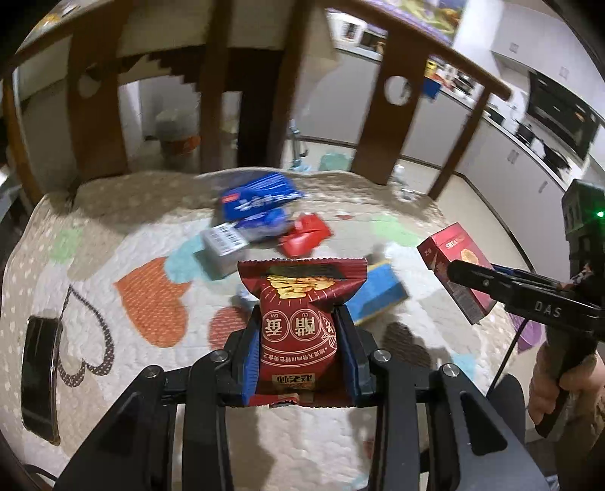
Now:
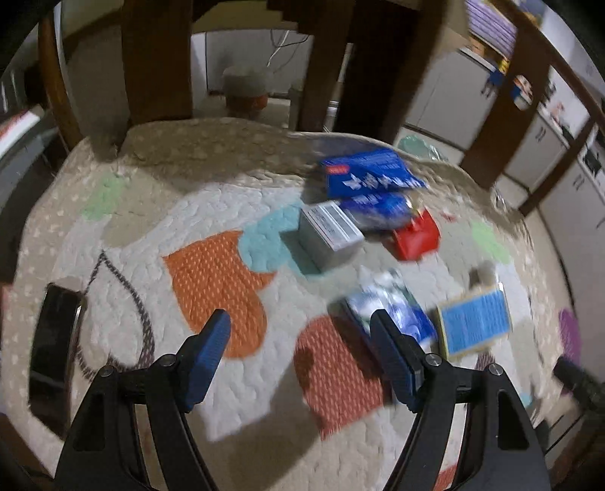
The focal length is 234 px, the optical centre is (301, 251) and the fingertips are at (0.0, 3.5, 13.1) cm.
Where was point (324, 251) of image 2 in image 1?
[218, 261]
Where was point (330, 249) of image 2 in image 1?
[220, 259]
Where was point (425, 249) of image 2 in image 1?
[312, 246]
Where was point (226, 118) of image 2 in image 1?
[149, 171]
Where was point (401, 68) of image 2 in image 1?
[274, 101]
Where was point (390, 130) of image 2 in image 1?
[274, 156]
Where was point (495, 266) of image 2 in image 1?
[387, 248]
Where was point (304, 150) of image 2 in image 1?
[208, 187]
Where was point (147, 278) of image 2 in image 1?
[104, 300]
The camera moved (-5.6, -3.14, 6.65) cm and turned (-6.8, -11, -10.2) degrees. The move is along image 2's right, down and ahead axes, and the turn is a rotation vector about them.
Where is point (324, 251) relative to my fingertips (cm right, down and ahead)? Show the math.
Same point in image 1: (218, 261)
Lens distortion: too large to triangulate
Depth ≈ 18.3 cm
Right of the camera = (x - centre x) * depth / focal length = (324 - 301) * 18.3 / 234 = 1.8 cm
Down from the camera = (y - centre y) * depth / focal length = (251 - 251) * 18.3 / 234 = 0.0 cm
Offset = (right, down, depth) - fingertips = (1.8, 0.0, 18.3) - (0.0, 3.5, 13.1) = (1.8, -3.5, 5.2) cm
Would closing now pinch that exact spot? no
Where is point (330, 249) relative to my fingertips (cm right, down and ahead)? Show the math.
Same point in image 1: (220, 259)
Lens distortion: small
Without the rotation = (220, 259) rotated by (6.8, 11, 10.2) degrees = (270, 221)
Parallax in x = 270 - 330 = -60 px
Pixels from centre = 270 - 301 = -31 px
Depth = (focal length * move right - pixels from centre * move ahead) / parallax = (234 * (-5.6) - (-31) * 6.65) / (-60) = (-1310.4 - (-206.15)) / (-60) = -1104.25 / (-60) = 18.4 cm
Right of the camera = (x - centre x) * depth / focal length = (330 - 301) * 18.4 / 234 = 2.3 cm
Down from the camera = (y - centre y) * depth / focal length = (249 - 251) * 18.4 / 234 = -0.2 cm
Offset = (right, down, depth) - fingertips = (2.3, -0.2, 18.4) - (0.0, 3.5, 13.1) = (2.3, -3.7, 5.3) cm
Would closing now pinch that exact spot? no
